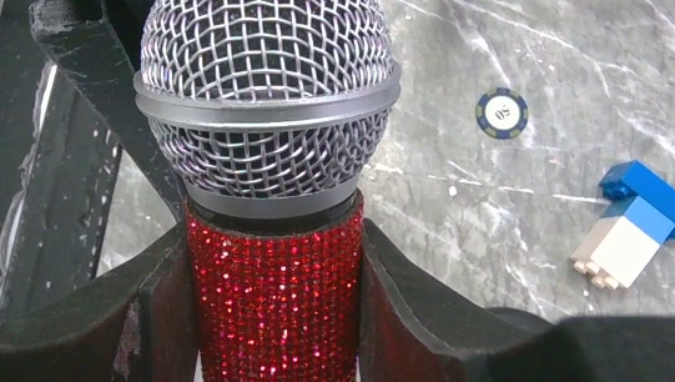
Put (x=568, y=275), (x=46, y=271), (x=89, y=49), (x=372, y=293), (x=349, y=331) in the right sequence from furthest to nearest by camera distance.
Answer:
1. (x=568, y=275)
2. (x=46, y=271)
3. (x=89, y=49)
4. (x=349, y=331)
5. (x=372, y=293)

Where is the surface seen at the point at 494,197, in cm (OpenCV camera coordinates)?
(11.8, 0.5, 42.0)

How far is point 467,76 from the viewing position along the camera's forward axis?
43.0 cm

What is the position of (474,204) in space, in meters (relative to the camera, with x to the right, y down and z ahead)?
(0.103, 0.009, 0.418)

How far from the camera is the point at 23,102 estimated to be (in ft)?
1.317

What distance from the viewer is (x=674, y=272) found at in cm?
42.1

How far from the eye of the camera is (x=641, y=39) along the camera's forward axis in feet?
1.449

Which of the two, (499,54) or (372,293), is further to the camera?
(499,54)

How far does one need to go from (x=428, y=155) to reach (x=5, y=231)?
1.068ft

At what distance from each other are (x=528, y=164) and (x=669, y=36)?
0.521ft

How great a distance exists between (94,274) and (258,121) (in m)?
0.359

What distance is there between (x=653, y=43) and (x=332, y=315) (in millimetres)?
436

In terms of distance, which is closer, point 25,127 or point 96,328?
point 96,328

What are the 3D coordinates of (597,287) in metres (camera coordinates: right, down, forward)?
(0.190, 0.070, 0.415)

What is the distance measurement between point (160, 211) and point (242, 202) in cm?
32.5

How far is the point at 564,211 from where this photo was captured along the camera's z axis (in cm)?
42.2

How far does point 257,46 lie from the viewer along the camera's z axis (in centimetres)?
8.7

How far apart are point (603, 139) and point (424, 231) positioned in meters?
0.157

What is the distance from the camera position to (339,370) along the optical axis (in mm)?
126

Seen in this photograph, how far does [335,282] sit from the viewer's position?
0.114 meters

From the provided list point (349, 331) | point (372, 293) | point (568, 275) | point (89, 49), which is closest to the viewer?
point (372, 293)

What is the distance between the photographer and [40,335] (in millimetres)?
68

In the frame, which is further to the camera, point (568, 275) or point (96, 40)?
point (568, 275)
